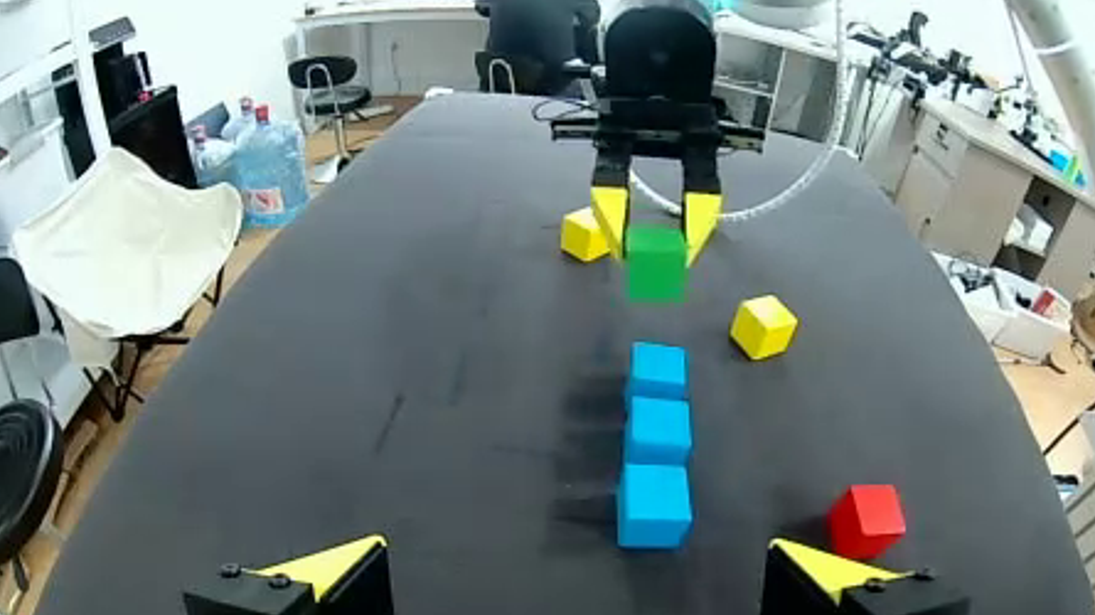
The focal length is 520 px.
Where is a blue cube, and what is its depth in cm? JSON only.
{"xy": [653, 495], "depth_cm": 23.0}
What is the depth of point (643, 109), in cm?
29.4
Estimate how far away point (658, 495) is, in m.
0.230
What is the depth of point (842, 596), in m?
0.071
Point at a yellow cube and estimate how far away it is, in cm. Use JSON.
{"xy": [761, 328], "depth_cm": 32.8}
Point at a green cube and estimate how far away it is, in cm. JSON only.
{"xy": [658, 249], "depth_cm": 24.8}
